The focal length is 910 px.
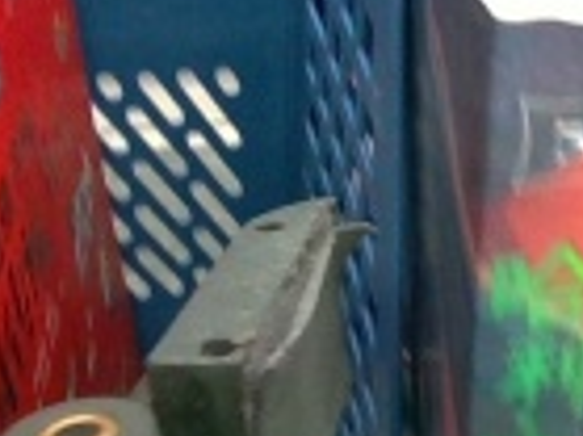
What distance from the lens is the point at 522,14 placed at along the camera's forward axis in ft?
0.26

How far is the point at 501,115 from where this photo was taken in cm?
8.3

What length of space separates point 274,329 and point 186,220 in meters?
0.23

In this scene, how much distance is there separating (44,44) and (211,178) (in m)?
0.11

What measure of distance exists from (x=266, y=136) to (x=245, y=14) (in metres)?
0.04

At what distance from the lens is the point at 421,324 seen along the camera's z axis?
159 millimetres

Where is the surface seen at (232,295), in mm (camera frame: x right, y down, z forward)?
(-5, 7, 84)

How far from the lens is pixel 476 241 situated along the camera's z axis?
0.311 feet

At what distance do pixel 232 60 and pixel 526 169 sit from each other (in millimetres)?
194

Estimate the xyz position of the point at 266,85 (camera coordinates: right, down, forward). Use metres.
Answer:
(-0.006, -0.039, 0.279)

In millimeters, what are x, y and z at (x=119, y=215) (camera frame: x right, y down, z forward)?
(-51, -1, 302)

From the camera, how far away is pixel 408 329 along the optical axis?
17.1 cm

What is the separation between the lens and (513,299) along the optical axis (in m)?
0.09

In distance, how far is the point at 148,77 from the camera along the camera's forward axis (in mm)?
271

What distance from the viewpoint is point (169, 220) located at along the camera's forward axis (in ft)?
1.00

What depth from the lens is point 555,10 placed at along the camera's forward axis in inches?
3.07

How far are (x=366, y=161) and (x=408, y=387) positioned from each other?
0.05 metres
